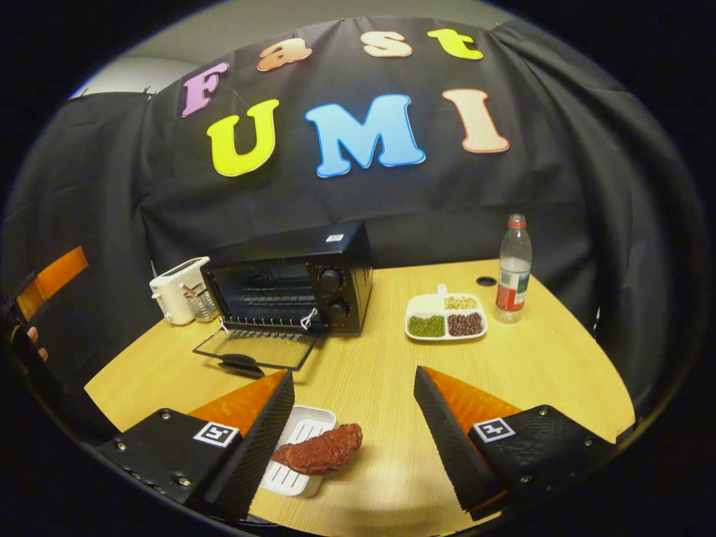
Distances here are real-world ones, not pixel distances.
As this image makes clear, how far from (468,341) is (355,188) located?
565mm

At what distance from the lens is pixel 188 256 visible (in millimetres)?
873

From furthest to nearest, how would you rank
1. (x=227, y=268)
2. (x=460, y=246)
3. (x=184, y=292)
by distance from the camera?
(x=460, y=246) → (x=184, y=292) → (x=227, y=268)

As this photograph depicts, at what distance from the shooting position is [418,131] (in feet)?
1.956

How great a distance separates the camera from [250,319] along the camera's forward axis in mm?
475

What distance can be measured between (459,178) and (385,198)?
23.7cm

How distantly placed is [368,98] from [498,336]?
2.644 ft

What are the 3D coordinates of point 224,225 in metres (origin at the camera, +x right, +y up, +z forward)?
(-0.514, 0.191, 0.810)

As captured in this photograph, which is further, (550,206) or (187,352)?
(550,206)

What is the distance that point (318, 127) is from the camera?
0.638m

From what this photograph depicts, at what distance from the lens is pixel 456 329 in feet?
1.261

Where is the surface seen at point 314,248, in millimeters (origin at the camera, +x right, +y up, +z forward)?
(-76, 39, 415)

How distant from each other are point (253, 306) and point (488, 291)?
1.861 ft

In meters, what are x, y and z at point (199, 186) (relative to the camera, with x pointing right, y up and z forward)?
(-0.632, 0.378, 0.759)

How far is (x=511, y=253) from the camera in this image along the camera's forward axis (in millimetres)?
347

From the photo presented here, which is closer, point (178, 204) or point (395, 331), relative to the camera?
point (395, 331)

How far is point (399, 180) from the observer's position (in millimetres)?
661

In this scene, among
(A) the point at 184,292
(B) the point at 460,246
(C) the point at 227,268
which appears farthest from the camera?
(B) the point at 460,246

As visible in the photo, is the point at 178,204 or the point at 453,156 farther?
the point at 178,204

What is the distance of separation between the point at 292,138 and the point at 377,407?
835 mm

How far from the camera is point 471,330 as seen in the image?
1.220 ft

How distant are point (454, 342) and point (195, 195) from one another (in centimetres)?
104.1

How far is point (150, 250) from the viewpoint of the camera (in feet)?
2.797
